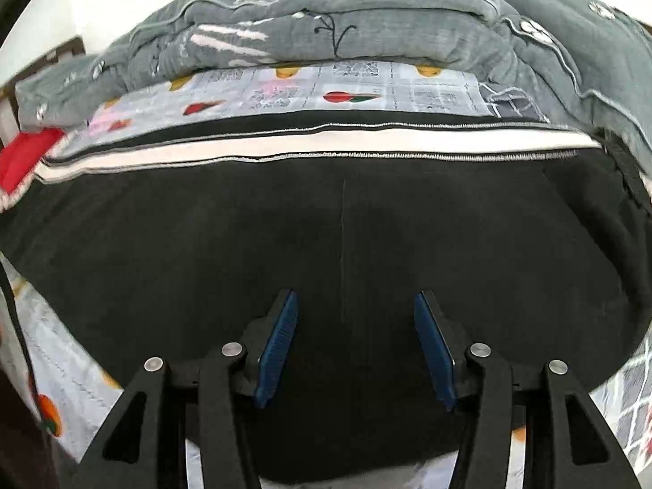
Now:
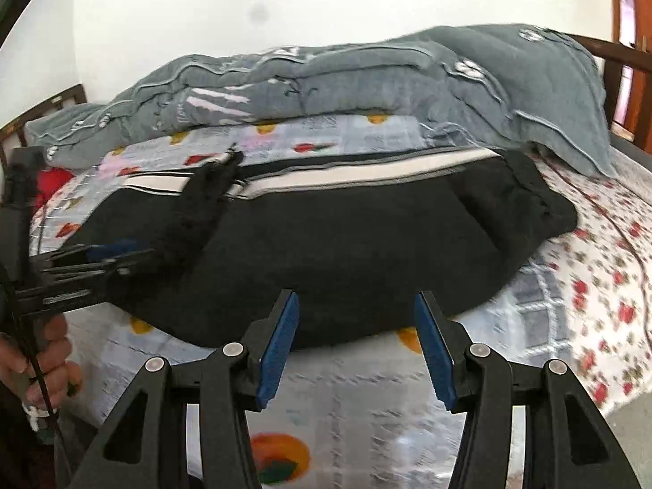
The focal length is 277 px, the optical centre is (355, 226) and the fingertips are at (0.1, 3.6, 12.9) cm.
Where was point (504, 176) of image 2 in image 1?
[617, 179]
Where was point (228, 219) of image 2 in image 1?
[235, 187]
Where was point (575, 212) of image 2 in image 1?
out of view
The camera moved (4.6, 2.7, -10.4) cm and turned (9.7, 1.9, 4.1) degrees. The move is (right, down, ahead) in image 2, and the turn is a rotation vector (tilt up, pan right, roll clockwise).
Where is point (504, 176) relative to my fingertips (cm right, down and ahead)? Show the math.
Match in image 1: (617, 179)
Lens distortion: too large to triangulate
Estimated depth ≈ 26.1 cm
Right of the camera ≈ 15.8 cm
Down from the camera ≈ -5.3 cm
From the fingertips = (right, down, depth) − fingertips = (15.8, -5.3, 26.1) − (0.1, 3.6, 12.9) = (15.7, -8.9, 13.2) cm
Is that point where the fingertips would close? no
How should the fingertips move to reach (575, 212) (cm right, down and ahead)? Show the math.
Match in image 1: out of view, so can't triangulate
Estimated depth ≈ 21.5 cm
Right of the camera ≈ 22.3 cm
Down from the camera ≈ -1.5 cm
From the fingertips = (right, down, depth) − fingertips = (22.3, -1.5, 21.5) − (0.1, 3.6, 12.9) = (22.2, -5.1, 8.6) cm
Is that point where the fingertips would close? no
